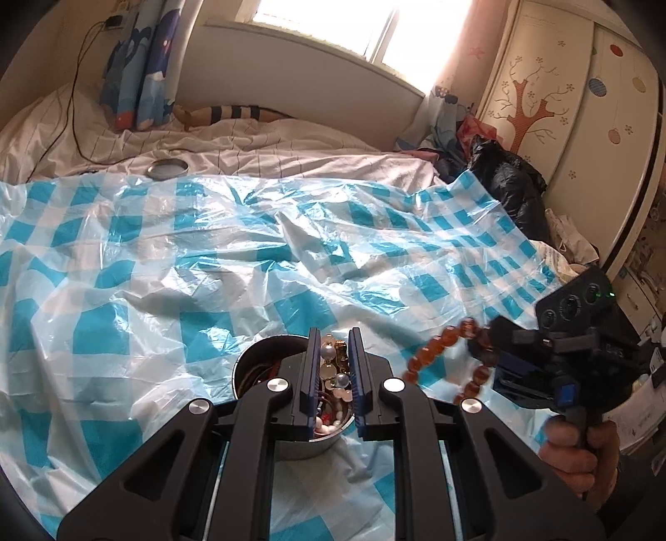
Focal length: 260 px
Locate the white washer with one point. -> Not visible
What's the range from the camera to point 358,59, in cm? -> Approx. 81.6 centimeters
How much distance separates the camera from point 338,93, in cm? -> Approx. 89.8 centimeters
